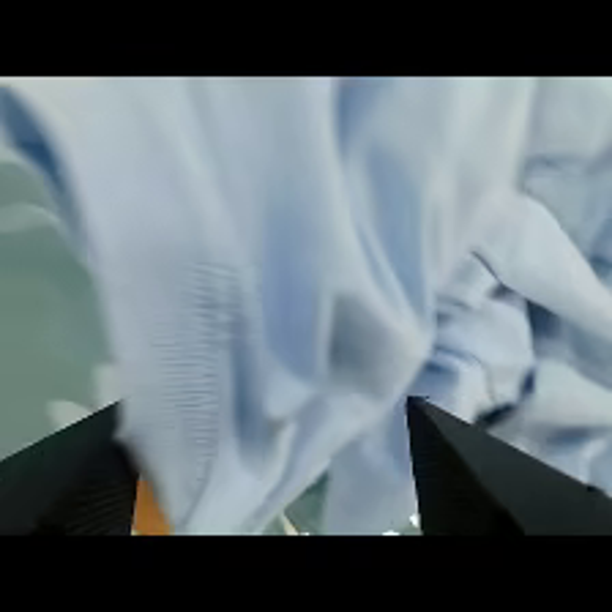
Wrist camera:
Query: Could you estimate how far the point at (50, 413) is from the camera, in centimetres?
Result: 25.1 centimetres
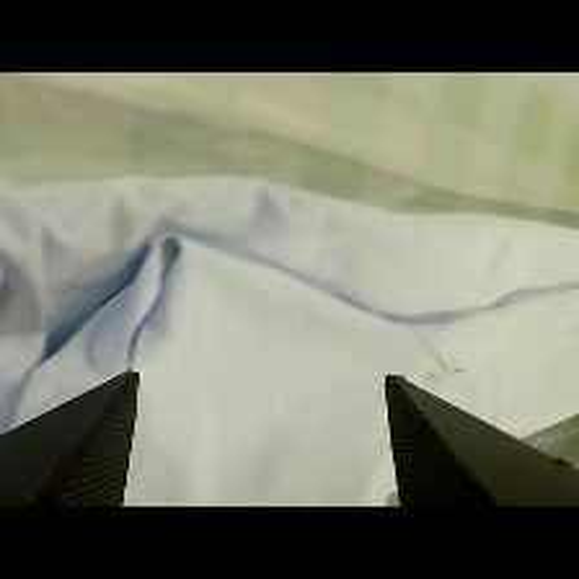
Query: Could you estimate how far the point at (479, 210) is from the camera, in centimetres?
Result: 35.4 centimetres
